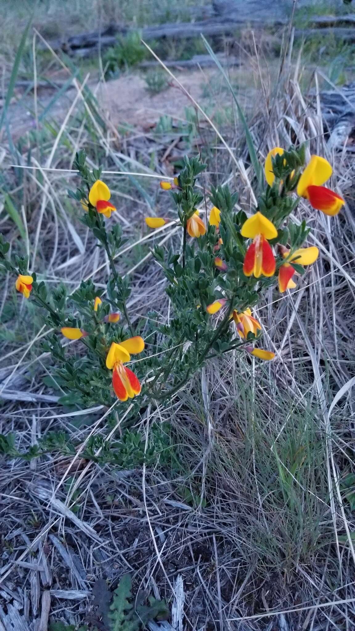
How long is the yellow petal located at (x=314, y=175) from one end to the other? Answer: 2.5 centimeters
Looking at this picture, how long is the yellow flower located at (x=259, y=246)? Answer: 3.8 centimeters
What's the span of the red petal located at (x=267, y=258) along its longest direction? Answer: 2.2 centimeters
how far between the yellow petal located at (x=314, y=175) and the green stem located at (x=117, y=286) Answer: 18.4 centimeters
